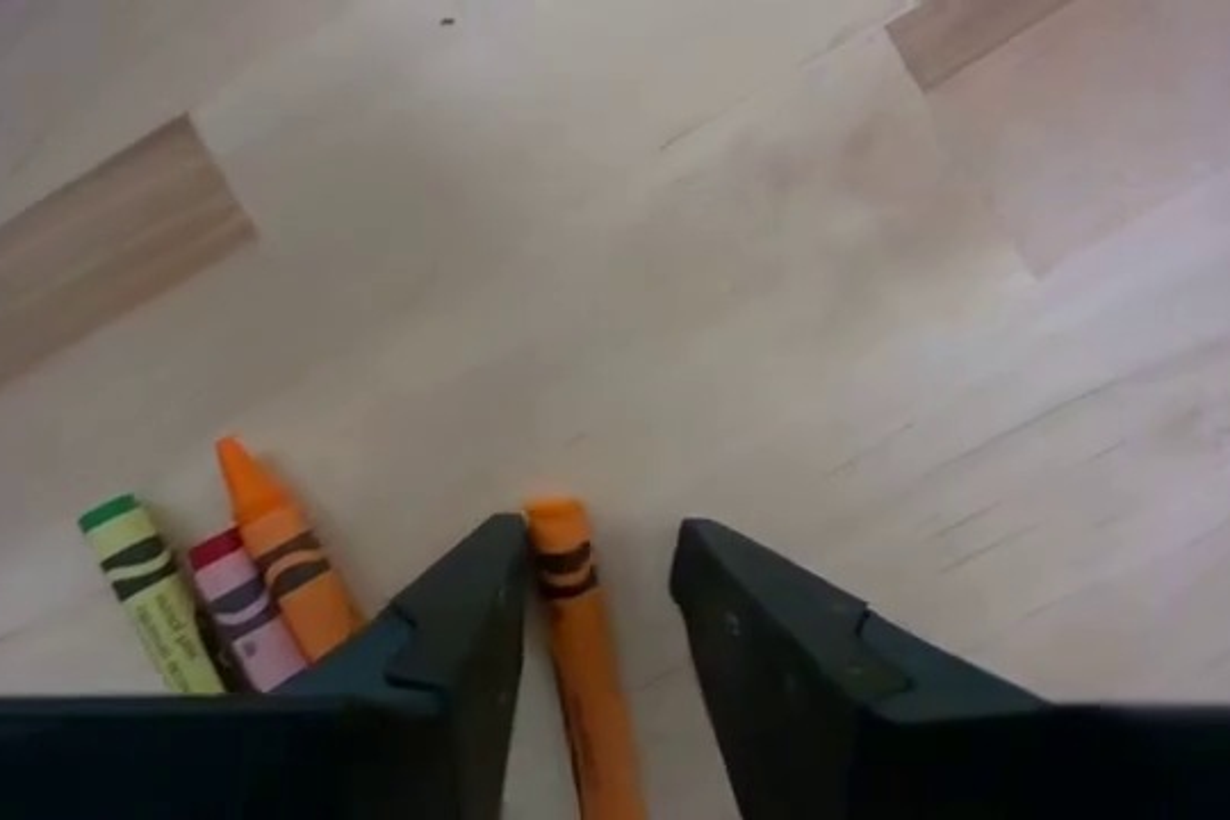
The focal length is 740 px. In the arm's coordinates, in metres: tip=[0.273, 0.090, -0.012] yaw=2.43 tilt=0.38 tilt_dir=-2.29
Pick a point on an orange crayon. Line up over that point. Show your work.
Orange crayon: pixel (593, 702)
Spot straight below the gripper: (609, 545)
Offset right in the image ≈ -0.002 m
Offset up in the image ≈ -0.022 m
Image right, in the arm's axes = (cos(yaw), sin(yaw)) = (cos(2.43), sin(2.43)) = (-0.757, 0.653)
Image up, in the arm's axes = (-sin(yaw), cos(yaw)) = (-0.653, -0.757)
Move = offset right × image right + offset up × image up = -0.002 × (-0.757, 0.653) + (-0.022) × (-0.653, -0.757) = (0.016, 0.015) m
Target = tip + move = (0.273, 0.090) + (0.016, 0.015) = (0.289, 0.105) m
Length of the move = √(0.016² + 0.015²) = 0.022 m
Lined up to begin with (within 0.02 m)? 0.022 ≥ 0.02, so no
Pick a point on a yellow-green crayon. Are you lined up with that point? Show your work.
Yellow-green crayon: pixel (117, 527)
Spot straight below the gripper: (609, 545)
Offset right in the image ≈ -0.071 m
Offset up in the image ≈ 0.004 m
Image right, in the arm's axes = (cos(yaw), sin(yaw)) = (cos(2.43), sin(2.43)) = (-0.757, 0.653)
Image up, in the arm's axes = (-sin(yaw), cos(yaw)) = (-0.653, -0.757)
Move = offset right × image right + offset up × image up = -0.071 × (-0.757, 0.653) + 0.004 × (-0.653, -0.757) = (0.051, -0.049) m
Target = tip + move = (0.273, 0.090) + (0.051, -0.049) = (0.324, 0.041) m
Length of the move = √(0.051² + (-0.049)²) = 0.071 m
Lined up (within 0.02 m)? 0.071 ≥ 0.02, so no
